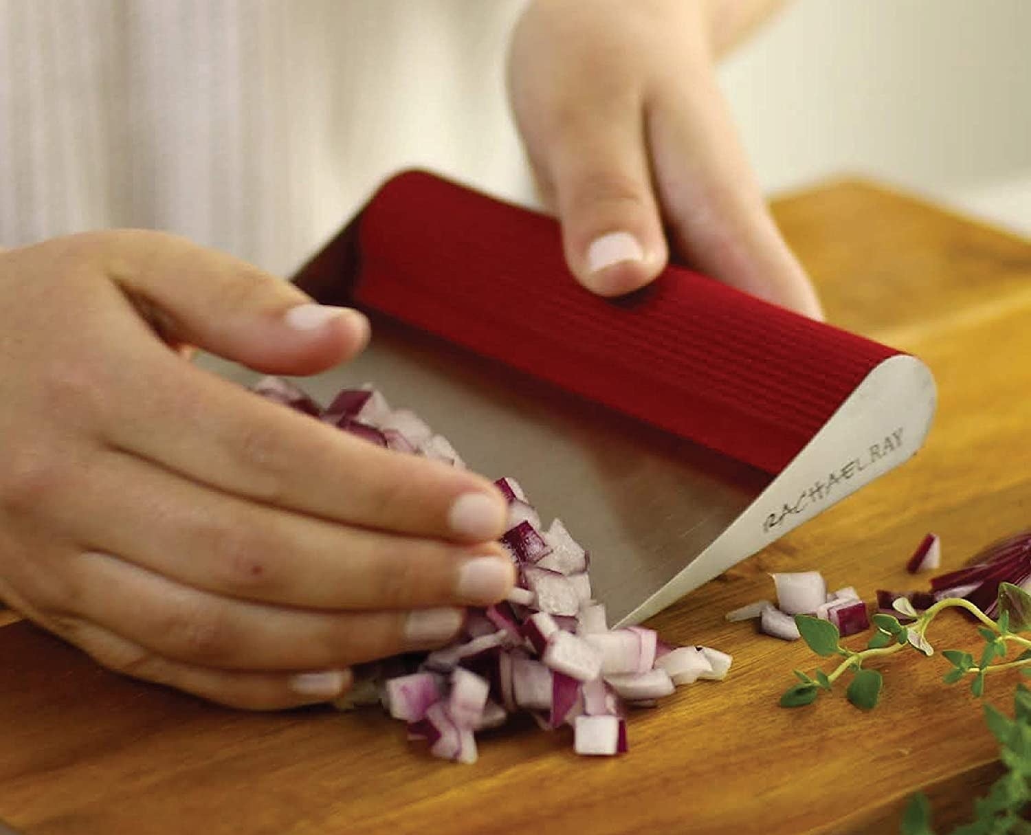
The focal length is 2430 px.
[request] In the real world, how long is the diced onion piece at pixel column 641, row 684? I need it in cm.
[reply] 1.3 centimetres
[request] Which of the red handle at pixel column 601, row 340 or the diced onion piece at pixel column 641, row 684 is the shorter distance from the camera?
[1] the red handle
[2] the diced onion piece
[reply] [2]
[request] depth of the kitchen scraper
[1] 59.1 centimetres
[2] 125.1 centimetres
[reply] [1]
